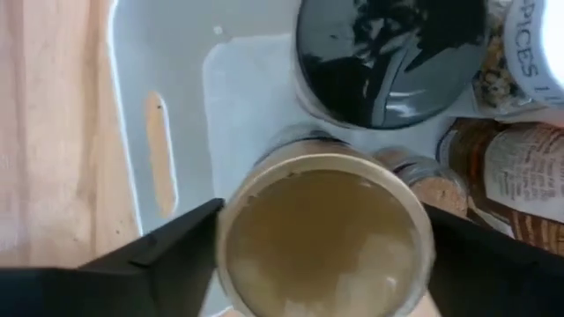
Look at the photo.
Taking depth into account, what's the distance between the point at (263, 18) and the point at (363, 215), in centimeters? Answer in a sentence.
The point at (363, 215) lies at a distance from the point at (263, 18) of about 13.9 centimeters.
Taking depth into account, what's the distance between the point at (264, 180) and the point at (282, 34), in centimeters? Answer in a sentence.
The point at (282, 34) lies at a distance from the point at (264, 180) of about 12.6 centimeters.
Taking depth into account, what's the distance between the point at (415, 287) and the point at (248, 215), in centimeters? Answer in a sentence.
The point at (248, 215) lies at a distance from the point at (415, 287) of about 5.0 centimeters.
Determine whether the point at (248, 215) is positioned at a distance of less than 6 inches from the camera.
Yes.
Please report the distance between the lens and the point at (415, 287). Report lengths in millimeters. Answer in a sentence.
Looking through the camera, the point at (415, 287) is about 78 millimeters away.
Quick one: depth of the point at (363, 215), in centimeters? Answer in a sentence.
The point at (363, 215) is at a depth of 7.4 centimeters.
